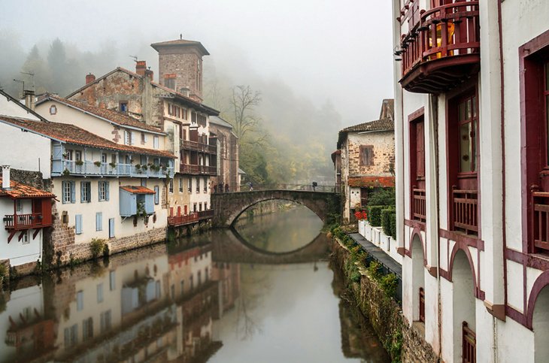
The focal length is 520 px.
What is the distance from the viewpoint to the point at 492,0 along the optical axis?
22.3 feet

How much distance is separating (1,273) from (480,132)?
22.3 meters

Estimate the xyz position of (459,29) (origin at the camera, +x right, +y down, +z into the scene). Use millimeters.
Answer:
(2647, -2169, 7371)

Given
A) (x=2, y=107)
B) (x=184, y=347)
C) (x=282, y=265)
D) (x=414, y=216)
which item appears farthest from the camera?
(x=282, y=265)

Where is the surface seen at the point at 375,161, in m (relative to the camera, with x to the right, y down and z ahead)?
(7.13, -1.38, 36.41)

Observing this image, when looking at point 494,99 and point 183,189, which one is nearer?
point 494,99

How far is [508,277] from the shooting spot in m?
6.61

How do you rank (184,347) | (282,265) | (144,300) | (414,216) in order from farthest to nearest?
1. (282,265)
2. (144,300)
3. (184,347)
4. (414,216)

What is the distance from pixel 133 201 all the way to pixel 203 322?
18.0 meters

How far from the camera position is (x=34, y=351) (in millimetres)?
15617

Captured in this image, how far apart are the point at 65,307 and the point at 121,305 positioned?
2.18 m

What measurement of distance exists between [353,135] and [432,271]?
27.4 m

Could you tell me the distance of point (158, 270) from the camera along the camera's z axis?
1147 inches

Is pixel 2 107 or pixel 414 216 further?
pixel 2 107

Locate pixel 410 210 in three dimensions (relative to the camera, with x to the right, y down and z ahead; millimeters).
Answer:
(3187, 685, 12055)

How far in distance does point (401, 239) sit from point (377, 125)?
24.6 metres

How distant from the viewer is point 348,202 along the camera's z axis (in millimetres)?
37438

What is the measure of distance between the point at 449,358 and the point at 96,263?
2535 cm

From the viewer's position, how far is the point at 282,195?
4847cm

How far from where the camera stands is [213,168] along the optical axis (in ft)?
173

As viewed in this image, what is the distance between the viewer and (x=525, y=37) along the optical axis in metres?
6.09

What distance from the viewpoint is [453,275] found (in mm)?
8984

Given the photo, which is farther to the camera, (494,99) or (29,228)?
(29,228)
